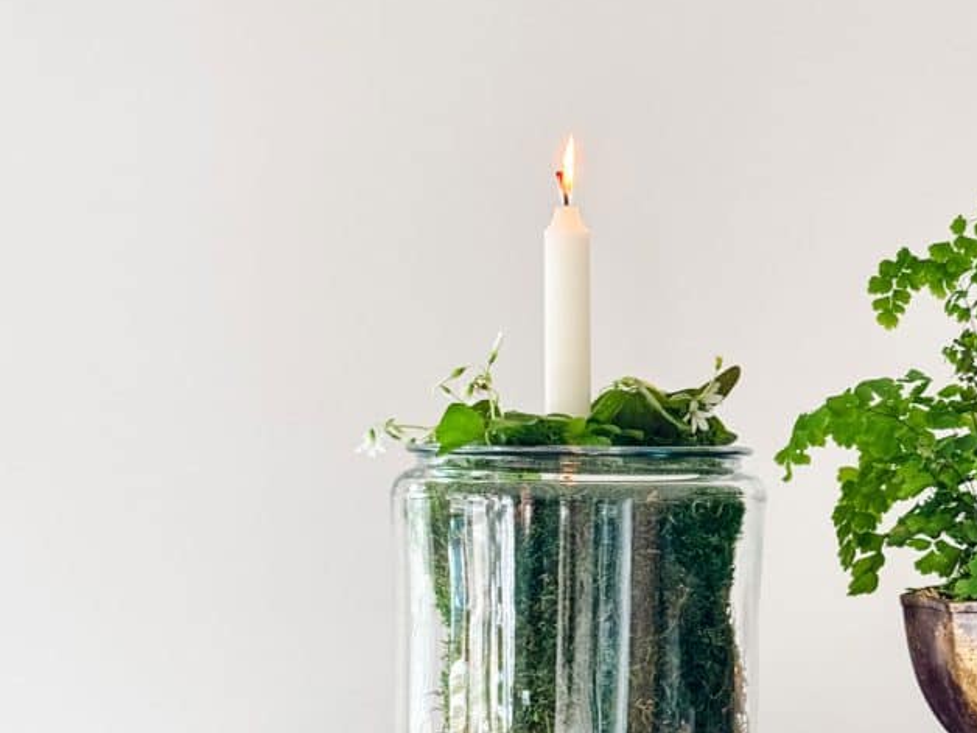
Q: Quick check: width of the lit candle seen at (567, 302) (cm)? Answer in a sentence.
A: The real width of the lit candle seen at (567, 302) is roughly 2.2 cm.
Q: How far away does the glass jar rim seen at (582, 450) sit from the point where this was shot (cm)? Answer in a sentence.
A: The distance from the camera to the glass jar rim seen at (582, 450) is 120.6 cm.
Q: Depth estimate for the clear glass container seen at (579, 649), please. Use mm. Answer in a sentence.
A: In camera coordinates, the clear glass container seen at (579, 649) has a depth of 1211 mm.
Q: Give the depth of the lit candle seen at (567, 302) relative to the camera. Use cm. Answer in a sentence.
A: The depth of the lit candle seen at (567, 302) is 122.8 cm.
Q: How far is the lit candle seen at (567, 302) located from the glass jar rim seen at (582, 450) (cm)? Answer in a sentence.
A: A string stretched from the lit candle seen at (567, 302) to the glass jar rim seen at (582, 450) would measure 7.6 cm.
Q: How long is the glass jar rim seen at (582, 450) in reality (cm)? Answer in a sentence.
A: The physical length of the glass jar rim seen at (582, 450) comes to roughly 16.5 cm.
